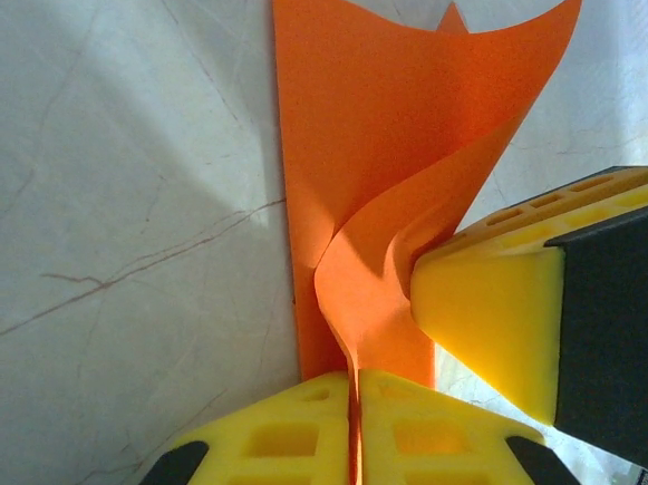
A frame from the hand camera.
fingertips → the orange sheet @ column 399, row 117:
0.06 m.
